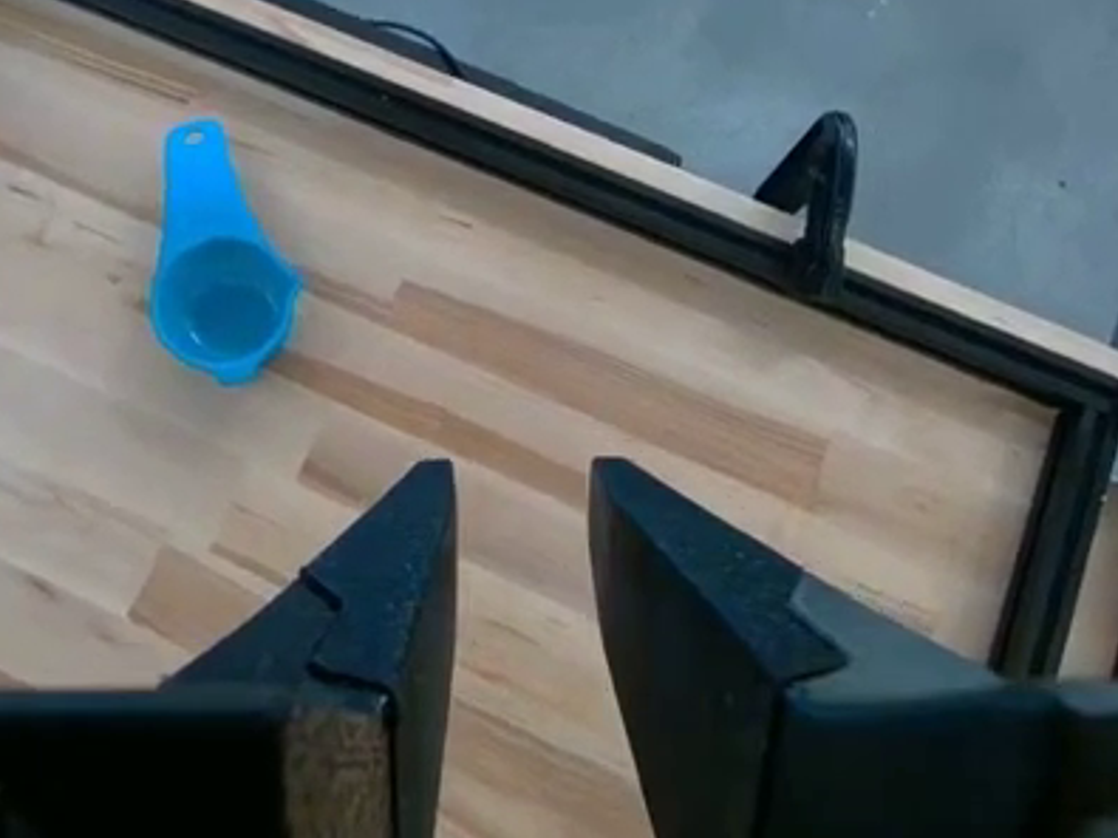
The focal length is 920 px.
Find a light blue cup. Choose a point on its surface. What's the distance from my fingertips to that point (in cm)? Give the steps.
Where the fingertips would meet: at (534, 496), depth ≈ 10.9 cm
Light blue cup: at (222, 281), depth ≈ 44.4 cm
Ahead = object depth − fingertip depth = 44.4 − 10.9 = 33.5 cm
Right of the fingertips ≈ -11.9 cm
Down from the fingertips ≈ -4.7 cm
Straight-line distance = √(ahead² + right² + down²) = √(33.5² + (-11.9)² + (-4.7)²) = 35.9 cm
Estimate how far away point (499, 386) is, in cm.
45.6
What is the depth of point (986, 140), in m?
1.417
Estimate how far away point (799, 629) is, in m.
0.065
